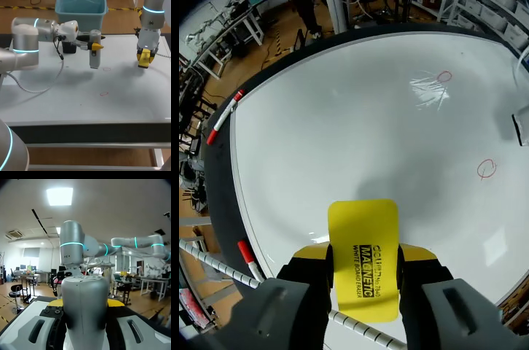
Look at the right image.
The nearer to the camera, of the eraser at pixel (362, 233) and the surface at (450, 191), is the eraser at pixel (362, 233).
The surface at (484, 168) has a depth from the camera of 154 mm.
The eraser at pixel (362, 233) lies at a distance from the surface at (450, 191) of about 126 mm.
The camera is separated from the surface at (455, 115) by 170 mm.
